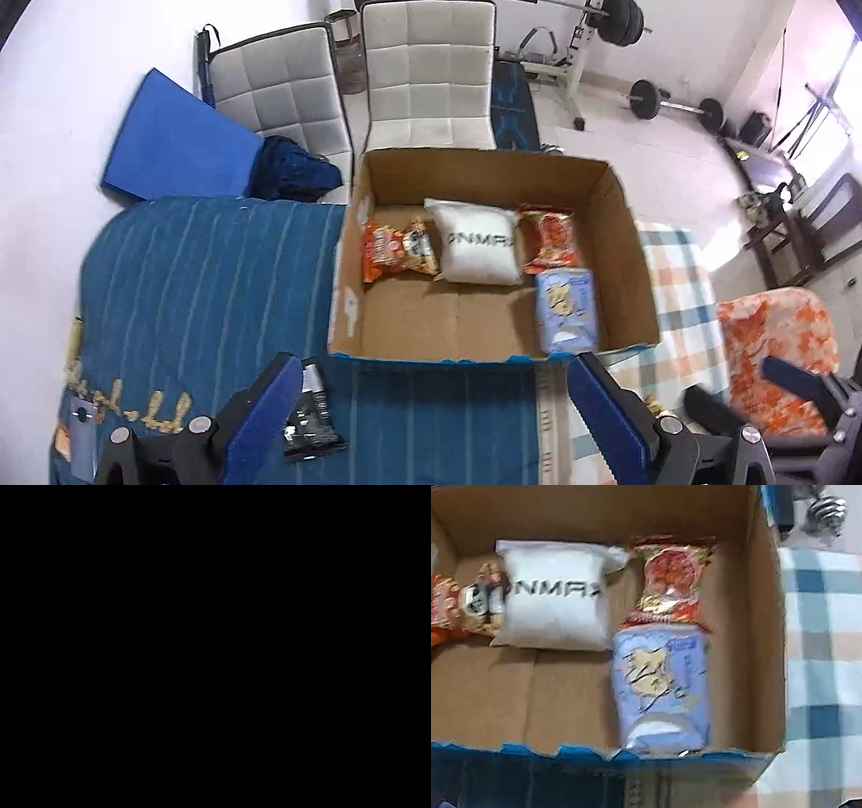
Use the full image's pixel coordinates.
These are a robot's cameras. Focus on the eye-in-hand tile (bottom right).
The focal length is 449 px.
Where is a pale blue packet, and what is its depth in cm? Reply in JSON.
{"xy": [659, 690], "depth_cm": 34.1}
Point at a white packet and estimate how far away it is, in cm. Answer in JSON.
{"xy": [557, 606], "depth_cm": 37.8}
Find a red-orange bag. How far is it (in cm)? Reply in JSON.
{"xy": [670, 585], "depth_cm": 38.9}
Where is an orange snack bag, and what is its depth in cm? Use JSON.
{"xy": [459, 610], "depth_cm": 39.5}
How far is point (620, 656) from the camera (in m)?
0.347
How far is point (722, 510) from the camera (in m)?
0.401
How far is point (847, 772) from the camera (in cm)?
34.4
